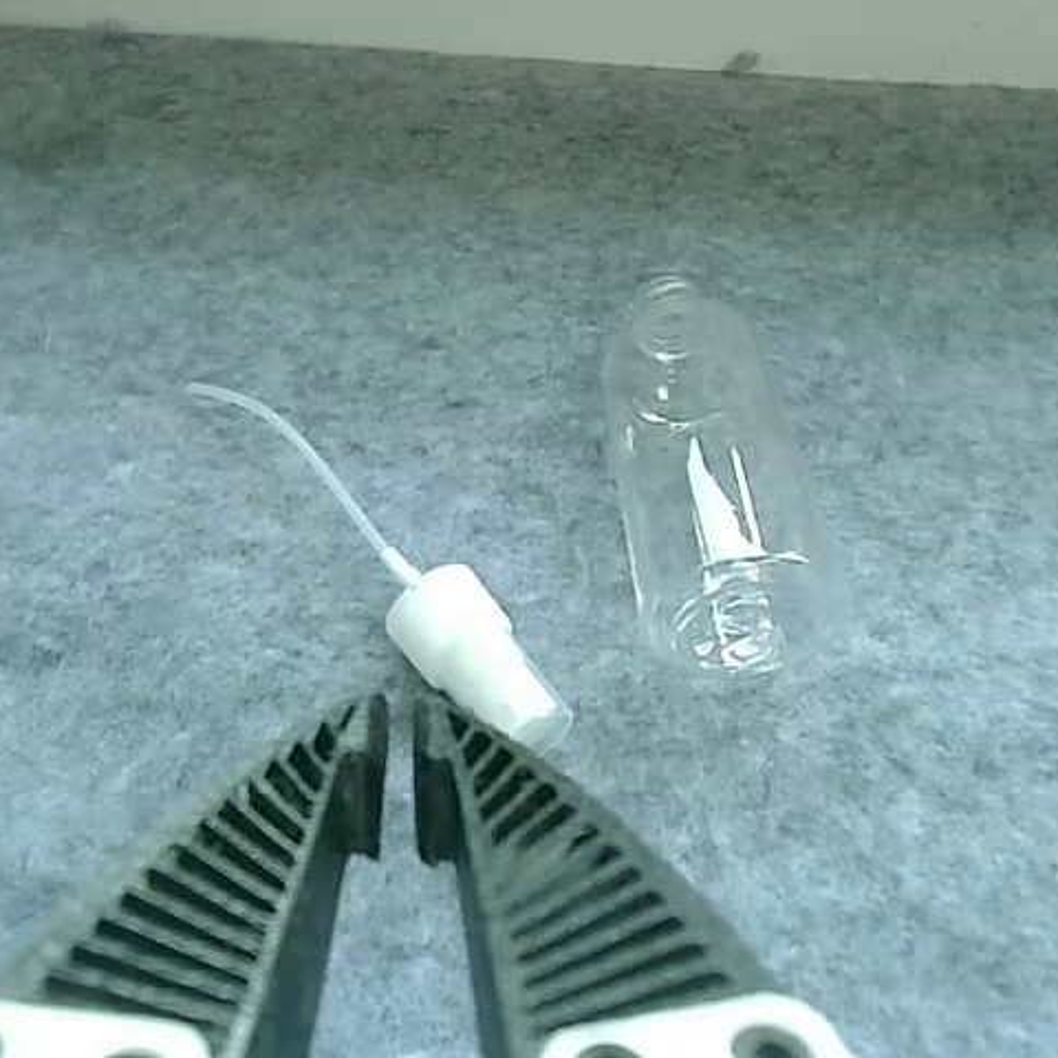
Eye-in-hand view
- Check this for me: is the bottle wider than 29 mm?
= Yes.
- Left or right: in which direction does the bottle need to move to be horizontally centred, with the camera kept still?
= left
